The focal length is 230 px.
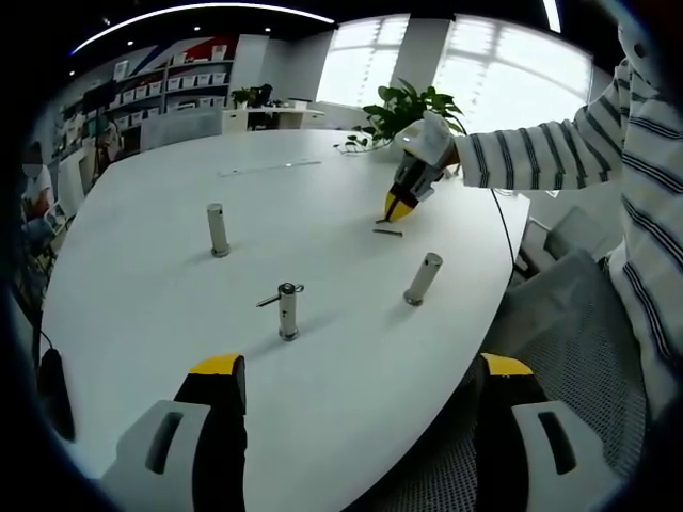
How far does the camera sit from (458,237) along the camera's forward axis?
0.432 meters

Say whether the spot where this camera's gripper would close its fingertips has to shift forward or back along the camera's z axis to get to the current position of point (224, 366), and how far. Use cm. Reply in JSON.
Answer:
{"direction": "back", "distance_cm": 3.1}

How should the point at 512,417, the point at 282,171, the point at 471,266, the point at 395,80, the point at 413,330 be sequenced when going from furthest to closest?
the point at 395,80 > the point at 282,171 > the point at 471,266 > the point at 413,330 > the point at 512,417

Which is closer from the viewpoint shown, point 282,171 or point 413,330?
point 413,330

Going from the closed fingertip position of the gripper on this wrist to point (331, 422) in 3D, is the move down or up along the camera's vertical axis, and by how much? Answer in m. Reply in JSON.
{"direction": "down", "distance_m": 0.067}

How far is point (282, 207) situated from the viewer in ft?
1.217

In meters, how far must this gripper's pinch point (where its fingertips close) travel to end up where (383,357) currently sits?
0.092

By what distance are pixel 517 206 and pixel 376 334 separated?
1.146 metres

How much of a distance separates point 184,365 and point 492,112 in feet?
9.076

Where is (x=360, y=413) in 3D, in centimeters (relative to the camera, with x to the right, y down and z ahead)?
(0.3, 12.3, 15.3)

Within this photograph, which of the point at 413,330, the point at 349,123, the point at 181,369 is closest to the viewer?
the point at 181,369

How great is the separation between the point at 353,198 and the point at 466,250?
0.816ft

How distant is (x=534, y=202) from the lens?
68.31 inches

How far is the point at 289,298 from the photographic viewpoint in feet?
0.520

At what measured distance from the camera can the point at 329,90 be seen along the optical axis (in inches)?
126.17

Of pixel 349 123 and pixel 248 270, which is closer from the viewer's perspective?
pixel 248 270

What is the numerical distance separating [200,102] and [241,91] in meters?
2.000

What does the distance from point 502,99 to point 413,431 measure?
2728mm

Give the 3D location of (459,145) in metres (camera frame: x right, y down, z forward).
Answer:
(0.166, -0.184, 0.303)

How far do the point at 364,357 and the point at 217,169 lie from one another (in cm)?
55.2

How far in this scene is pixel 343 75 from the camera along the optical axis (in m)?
2.901

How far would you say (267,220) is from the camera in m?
0.331

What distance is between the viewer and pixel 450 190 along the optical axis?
72.2 cm

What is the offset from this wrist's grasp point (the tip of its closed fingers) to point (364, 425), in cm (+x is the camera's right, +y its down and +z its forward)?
(0.3, 7.2, 2.9)

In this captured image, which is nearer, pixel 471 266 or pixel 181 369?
pixel 181 369

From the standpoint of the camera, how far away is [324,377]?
17.2 cm

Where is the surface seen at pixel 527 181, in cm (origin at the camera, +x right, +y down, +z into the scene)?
(27.7, -12.7, 27.2)
